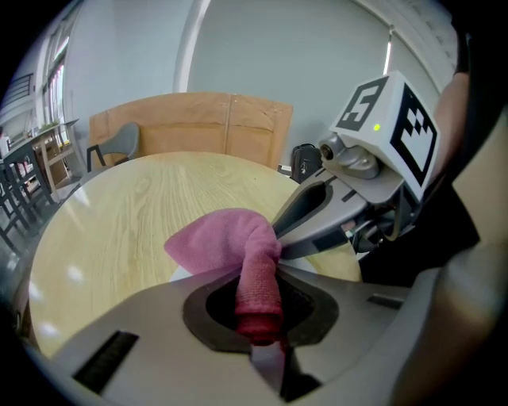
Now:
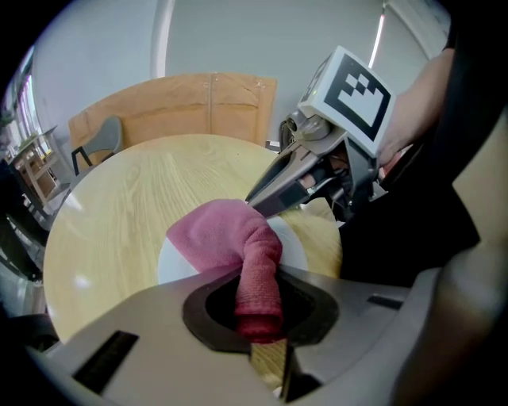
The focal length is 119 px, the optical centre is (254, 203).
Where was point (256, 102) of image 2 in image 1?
[272, 127]
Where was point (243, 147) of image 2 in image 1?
[260, 171]
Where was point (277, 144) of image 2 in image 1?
[288, 169]
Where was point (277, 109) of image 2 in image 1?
[291, 135]
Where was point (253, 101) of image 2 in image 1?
[269, 125]
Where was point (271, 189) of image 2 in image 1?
[305, 231]
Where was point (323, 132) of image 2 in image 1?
[372, 172]
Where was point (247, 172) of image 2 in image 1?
[265, 200]
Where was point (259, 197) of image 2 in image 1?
[287, 238]
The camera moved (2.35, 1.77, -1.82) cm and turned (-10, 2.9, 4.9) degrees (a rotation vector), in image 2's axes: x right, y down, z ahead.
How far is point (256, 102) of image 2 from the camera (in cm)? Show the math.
In image 1: (272, 127)
Lens distortion: too large to triangulate
Depth by eye ~ 65.8 cm
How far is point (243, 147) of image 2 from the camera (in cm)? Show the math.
In image 1: (260, 171)
Lens distortion: small
Corrected for the turn = (260, 171) rotated by (10, -2.9, -4.9) degrees = (250, 147)
Parallax in x = 250 - 243 = 7 px, too small to triangulate
Depth by eye ~ 35.1 cm
